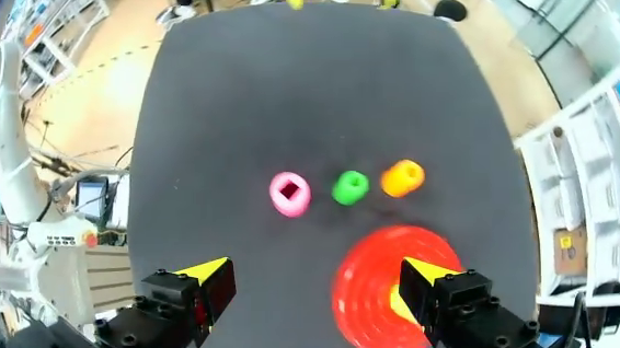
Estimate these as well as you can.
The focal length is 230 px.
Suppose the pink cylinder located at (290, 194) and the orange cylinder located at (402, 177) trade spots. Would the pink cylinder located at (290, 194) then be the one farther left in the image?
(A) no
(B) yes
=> (A) no
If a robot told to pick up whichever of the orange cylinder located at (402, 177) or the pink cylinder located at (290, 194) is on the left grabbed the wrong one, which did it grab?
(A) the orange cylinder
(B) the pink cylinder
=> (A) the orange cylinder
